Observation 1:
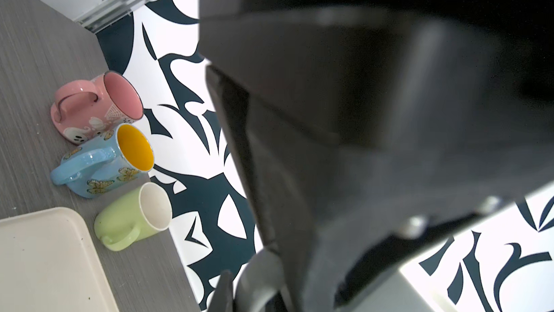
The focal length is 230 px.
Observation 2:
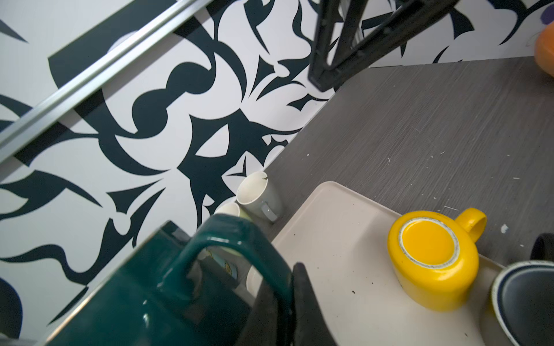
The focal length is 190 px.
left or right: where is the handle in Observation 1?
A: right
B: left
B
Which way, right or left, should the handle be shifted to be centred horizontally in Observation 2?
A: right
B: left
B
